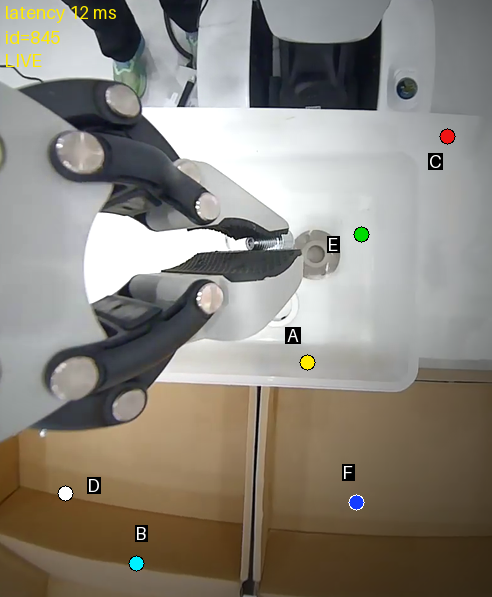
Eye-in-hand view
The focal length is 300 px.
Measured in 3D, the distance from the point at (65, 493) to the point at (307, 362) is 36.1 centimetres.
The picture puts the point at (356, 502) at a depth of 34.5 centimetres.
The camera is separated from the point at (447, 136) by 29.6 centimetres.
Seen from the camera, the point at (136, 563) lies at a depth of 33.2 centimetres.
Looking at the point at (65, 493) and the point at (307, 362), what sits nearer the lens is the point at (307, 362).
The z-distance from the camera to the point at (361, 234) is 32.0 centimetres.
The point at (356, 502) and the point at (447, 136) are 43.4 centimetres apart.
